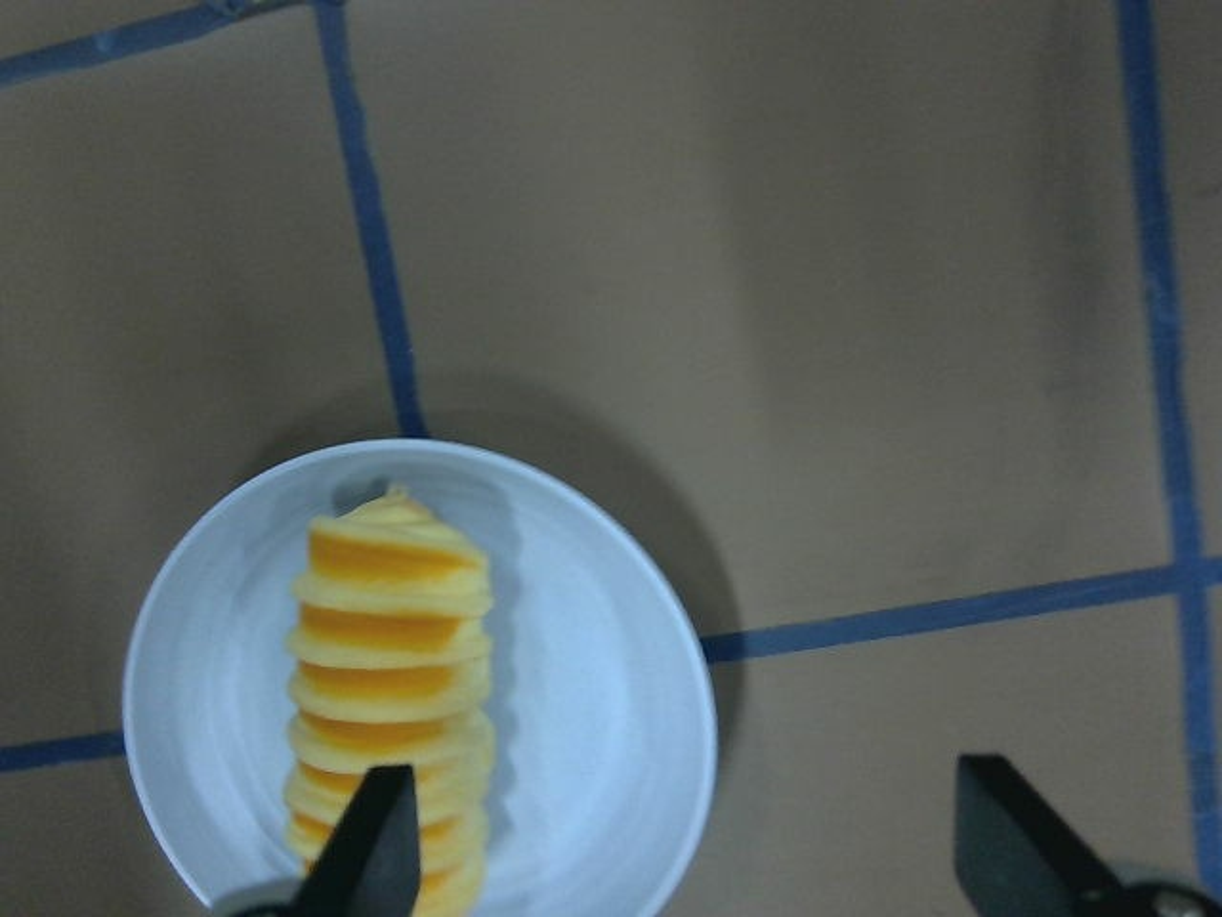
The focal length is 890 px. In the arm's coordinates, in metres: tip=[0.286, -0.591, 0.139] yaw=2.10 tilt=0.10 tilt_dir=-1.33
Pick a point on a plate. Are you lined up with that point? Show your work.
Plate: pixel (600, 705)
Going straight down, the gripper lands at: (690, 590)
Offset right in the image ≈ -0.031 m
Offset up in the image ≈ -0.042 m
Image right, in the arm's axes = (cos(yaw), sin(yaw)) = (cos(2.10), sin(2.10)) = (-0.505, 0.863)
Image up, in the arm's axes = (-sin(yaw), cos(yaw)) = (-0.863, -0.505)
Move = offset right × image right + offset up × image up = -0.031 × (-0.505, 0.863) + (-0.042) × (-0.863, -0.505) = (0.052, -0.006) m
New position = tip + move = (0.286, -0.591) + (0.052, -0.006) = (0.338, -0.597) m
Length of the move = √(0.052² + (-0.006)²) = 0.052 m
Lined up (within 0.02 m)? 0.052 ≥ 0.02, so no
